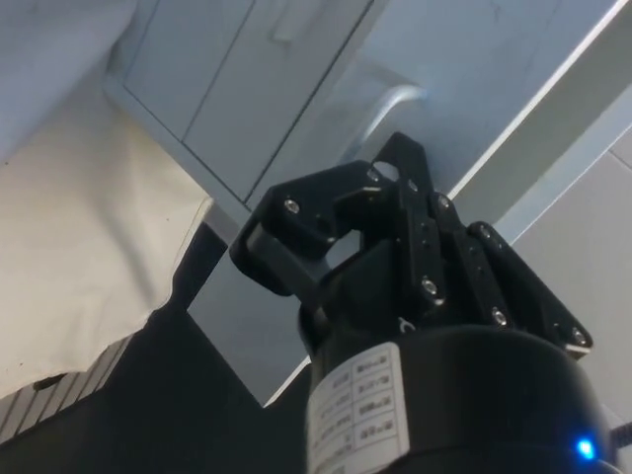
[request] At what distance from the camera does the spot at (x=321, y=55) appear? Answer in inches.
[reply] 16 in
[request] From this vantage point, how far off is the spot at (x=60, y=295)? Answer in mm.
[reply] 745 mm
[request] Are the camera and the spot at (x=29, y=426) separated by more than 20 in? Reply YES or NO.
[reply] YES
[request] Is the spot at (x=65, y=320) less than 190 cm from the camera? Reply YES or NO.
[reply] YES
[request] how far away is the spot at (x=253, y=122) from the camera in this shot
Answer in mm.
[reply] 458 mm
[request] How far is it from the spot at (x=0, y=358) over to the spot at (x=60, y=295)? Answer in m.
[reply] 0.11 m
